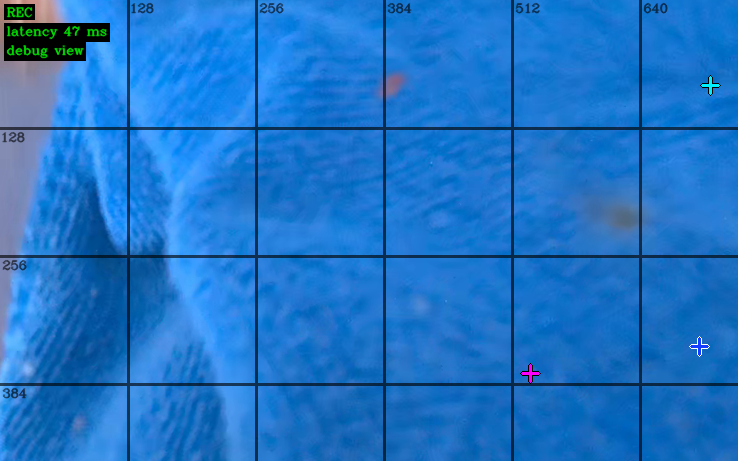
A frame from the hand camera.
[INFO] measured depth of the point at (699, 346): 81 mm
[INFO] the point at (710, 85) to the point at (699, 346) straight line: 31 mm
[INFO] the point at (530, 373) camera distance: 79 mm
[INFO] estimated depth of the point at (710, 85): 79 mm
